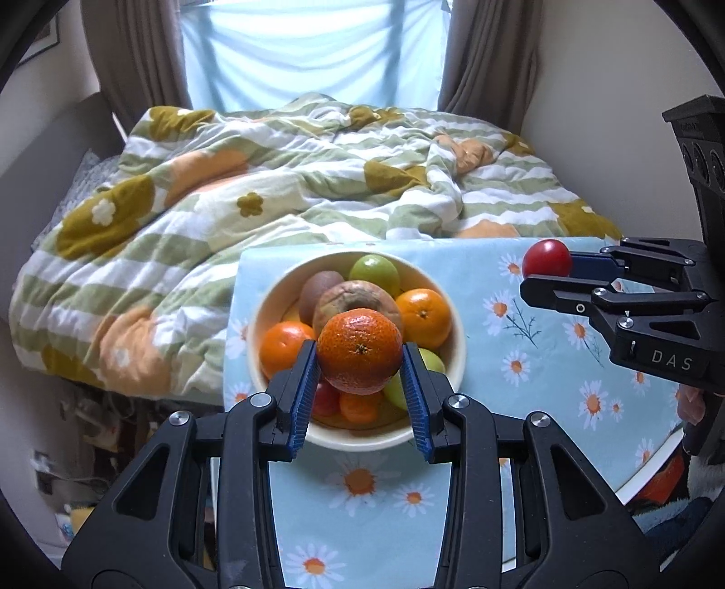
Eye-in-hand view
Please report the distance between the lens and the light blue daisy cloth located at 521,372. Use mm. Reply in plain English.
From the lens, the light blue daisy cloth located at 521,372 is about 256 mm away.

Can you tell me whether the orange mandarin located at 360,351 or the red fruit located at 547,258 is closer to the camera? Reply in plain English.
Between the orange mandarin located at 360,351 and the red fruit located at 547,258, the one more in the foreground is the orange mandarin.

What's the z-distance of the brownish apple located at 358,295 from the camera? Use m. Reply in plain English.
The camera is separated from the brownish apple located at 358,295 by 0.207 m.

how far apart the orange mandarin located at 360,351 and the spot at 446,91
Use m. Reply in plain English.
The estimated distance from the spot at 446,91 to the orange mandarin located at 360,351 is 1.488 m.

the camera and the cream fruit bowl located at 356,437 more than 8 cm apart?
yes

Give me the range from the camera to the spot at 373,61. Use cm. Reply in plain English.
Relative to the camera, the spot at 373,61 sits at a depth of 108.1 cm.

